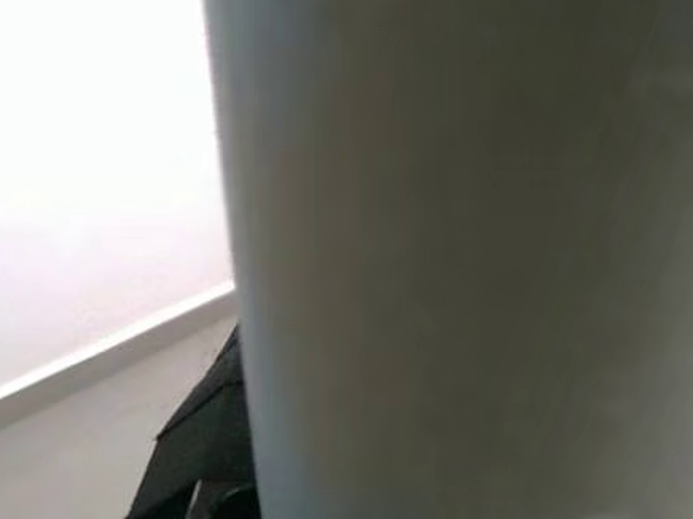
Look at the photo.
What's the spatial distance between point x=657, y=338 and the leg at x=536, y=226? (Unit: cm) Return JSON.
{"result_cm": 1.6}
Find the distance between point x=346, y=126 and point x=324, y=212. (Unit: cm) Return JSON.
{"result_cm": 0.9}
How far away does point x=344, y=158 sit from the point where this was shot? (Unit: cm) Return JSON.
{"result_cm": 6.0}
I'd like the distance from the camera to the leg at x=536, y=226. (Unit: cm) Return JSON.
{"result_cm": 5.8}
What distance separates point x=657, y=338 from the camera? (Unit: cm) Return JSON.
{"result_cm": 6.0}
Work out how far point x=324, y=212 is from the camera's viewpoint. (Unit: cm) Return JSON.
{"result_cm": 6.3}
How far is point x=454, y=513 from me, looking through this camera? (Unit: cm) Return JSON.
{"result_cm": 6.9}
